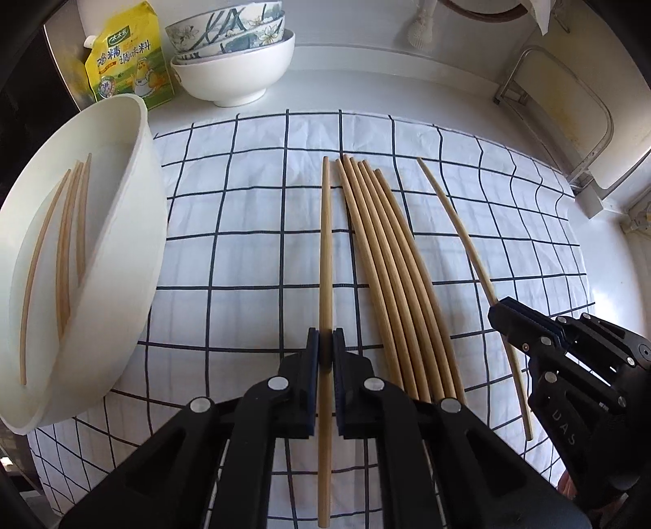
From the viewpoint of this shot, is the surface at column 298, row 127 under 30 cm away?

Yes.

Could you figure out which of the surface at column 149, row 267 and the surface at column 182, row 306 is farther away?

It would be the surface at column 182, row 306.

If I'm looking through this camera, how far away is the surface at column 299, row 410? Roughly is fine.

I'd estimate 7 cm.

What's the camera's distance to the surface at column 350, row 314? Roughly is fine.

Looks like 15 cm.

Report the depth value at the surface at column 359, row 469. Roughly is fine.

Around 12 cm.

Find the distance between the surface at column 400, row 352 and the surface at column 359, row 469. Roughly is fine.

Approximately 8 cm.

Estimate depth: the surface at column 400, row 352. Roughly is fine.

14 cm, roughly.

